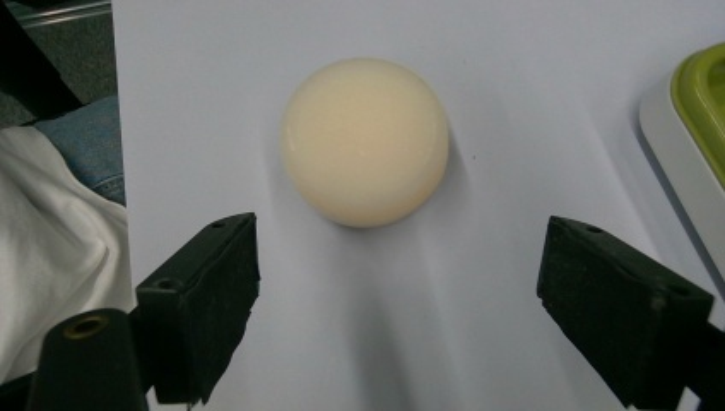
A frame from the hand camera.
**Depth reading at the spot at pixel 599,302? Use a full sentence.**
In this image, the depth of the spot at pixel 599,302 is roughly 7.4 cm.

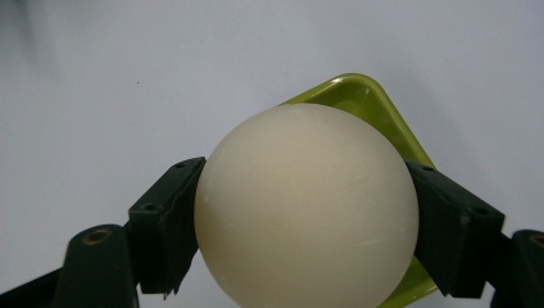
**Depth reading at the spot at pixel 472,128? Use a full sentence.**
In this image, the depth of the spot at pixel 472,128 is roughly 18.7 cm.

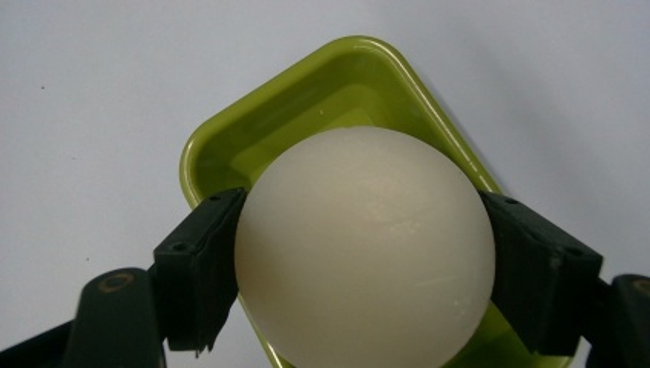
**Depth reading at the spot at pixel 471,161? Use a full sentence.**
In this image, the depth of the spot at pixel 471,161 is roughly 10.7 cm.

